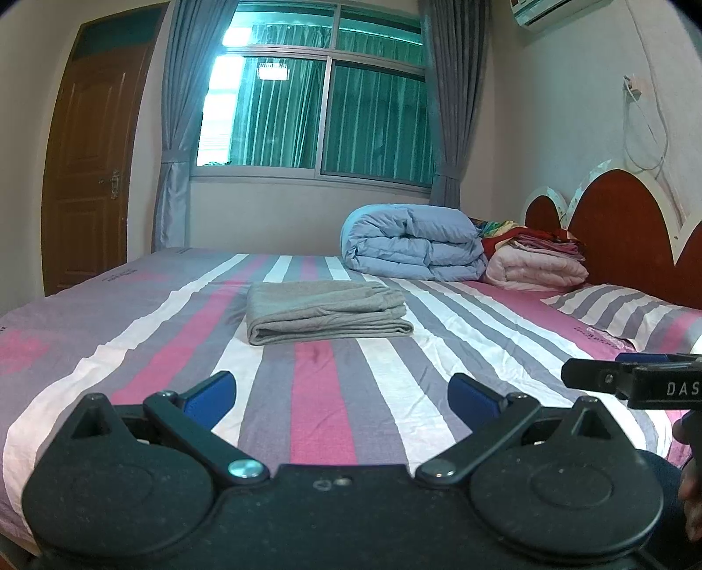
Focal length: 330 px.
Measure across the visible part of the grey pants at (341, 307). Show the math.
Physical span ≈ 29.0 cm
Edge pixels: (245, 315), (405, 303)
Apparent span = √((405 − 245)² + (315 − 303)²) = 160 px
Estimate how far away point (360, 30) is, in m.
1.78
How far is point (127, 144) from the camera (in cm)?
156.5
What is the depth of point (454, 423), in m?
0.31
